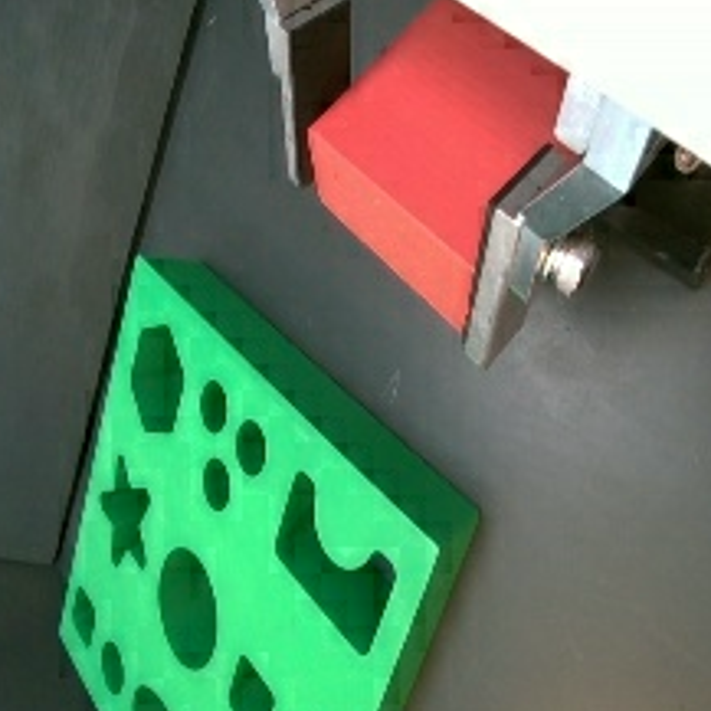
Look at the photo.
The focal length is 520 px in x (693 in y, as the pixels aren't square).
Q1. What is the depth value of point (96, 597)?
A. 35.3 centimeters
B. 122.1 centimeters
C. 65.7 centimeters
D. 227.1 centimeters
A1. A.

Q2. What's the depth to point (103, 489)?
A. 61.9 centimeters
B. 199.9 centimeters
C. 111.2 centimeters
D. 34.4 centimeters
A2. D.

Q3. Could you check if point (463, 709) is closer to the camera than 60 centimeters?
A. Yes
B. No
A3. A.

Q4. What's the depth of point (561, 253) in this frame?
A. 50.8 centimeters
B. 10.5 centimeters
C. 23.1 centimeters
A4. B.

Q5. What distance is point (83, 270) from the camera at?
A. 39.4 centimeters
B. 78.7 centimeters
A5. A.

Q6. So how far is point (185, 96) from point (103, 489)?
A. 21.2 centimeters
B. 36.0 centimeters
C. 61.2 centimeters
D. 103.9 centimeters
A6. A.

